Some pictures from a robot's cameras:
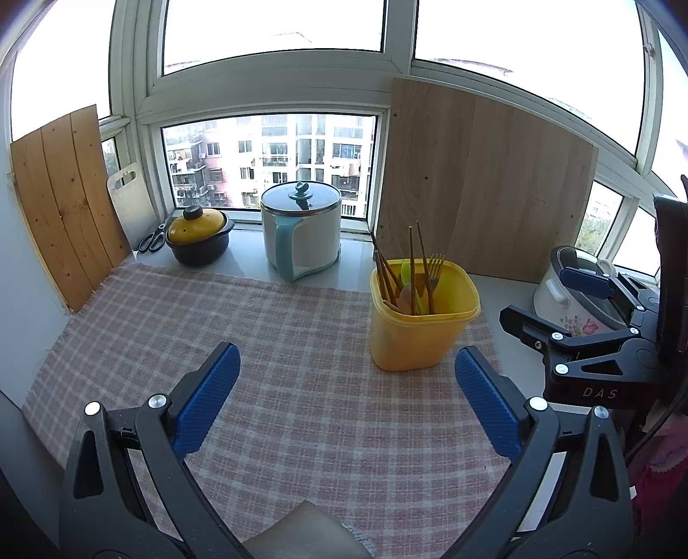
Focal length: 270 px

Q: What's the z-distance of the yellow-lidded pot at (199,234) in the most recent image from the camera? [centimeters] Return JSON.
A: {"value_cm": 52.0}
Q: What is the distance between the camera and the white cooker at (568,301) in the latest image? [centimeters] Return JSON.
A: {"value_cm": 35.2}
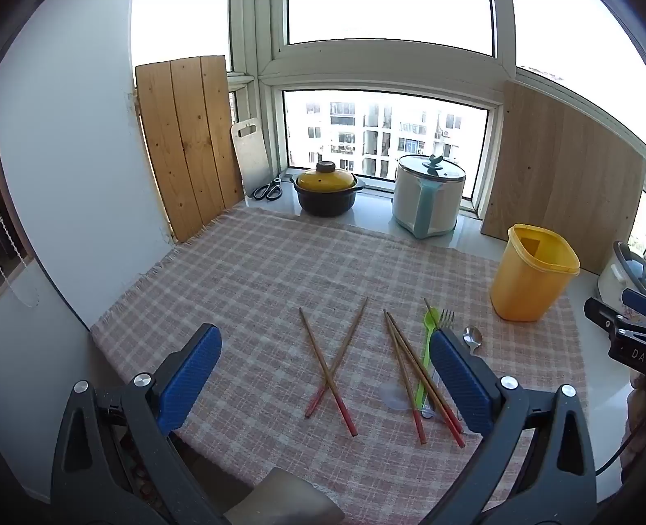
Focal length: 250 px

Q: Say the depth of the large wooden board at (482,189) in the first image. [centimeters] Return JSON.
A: {"value_cm": 50.2}
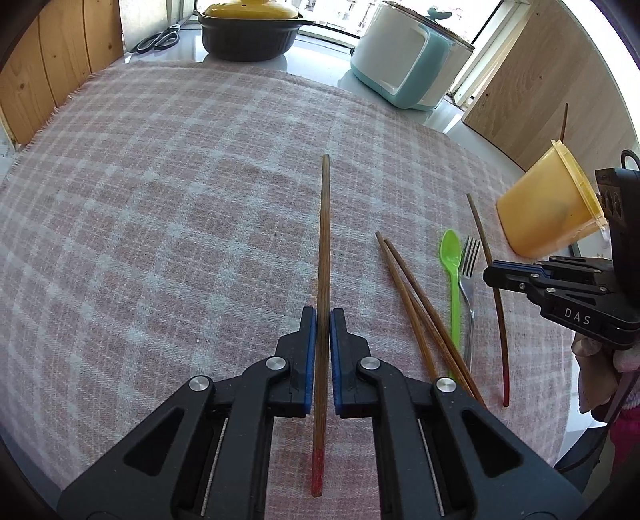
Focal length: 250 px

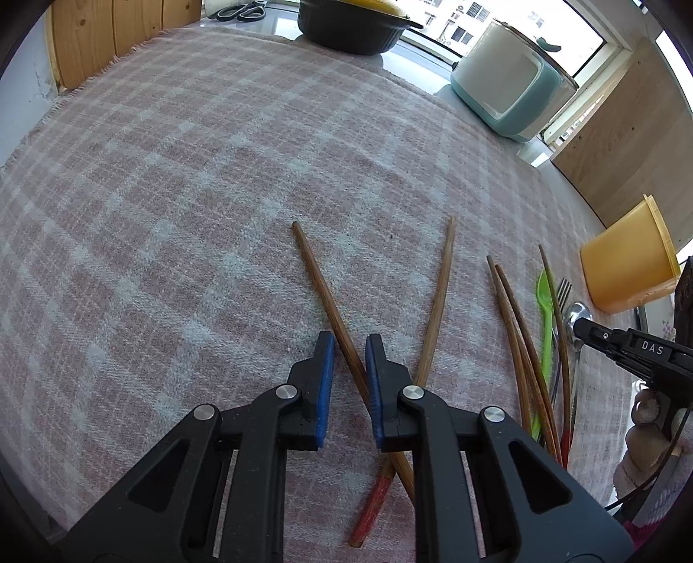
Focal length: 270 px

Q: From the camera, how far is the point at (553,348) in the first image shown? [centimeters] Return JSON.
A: {"value_cm": 10.4}
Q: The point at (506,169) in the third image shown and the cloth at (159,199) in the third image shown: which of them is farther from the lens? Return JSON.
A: {"value": "point at (506,169) in the third image shown"}
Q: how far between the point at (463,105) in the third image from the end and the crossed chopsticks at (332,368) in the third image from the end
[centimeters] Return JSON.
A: {"value_cm": 70.3}
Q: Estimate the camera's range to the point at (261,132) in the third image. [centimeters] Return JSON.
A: {"value_cm": 21.2}
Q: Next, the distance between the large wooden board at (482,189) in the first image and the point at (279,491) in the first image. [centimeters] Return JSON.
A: {"value_cm": 64.4}
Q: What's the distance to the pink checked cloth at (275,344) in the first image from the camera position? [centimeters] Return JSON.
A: {"value_cm": 41.8}
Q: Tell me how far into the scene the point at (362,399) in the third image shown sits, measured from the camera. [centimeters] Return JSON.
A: {"value_cm": 6.6}
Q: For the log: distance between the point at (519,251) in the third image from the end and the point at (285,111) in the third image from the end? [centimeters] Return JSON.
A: {"value_cm": 77.9}
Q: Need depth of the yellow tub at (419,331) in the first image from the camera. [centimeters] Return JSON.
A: {"value_cm": 31.1}
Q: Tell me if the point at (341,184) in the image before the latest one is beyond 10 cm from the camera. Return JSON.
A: {"value": true}
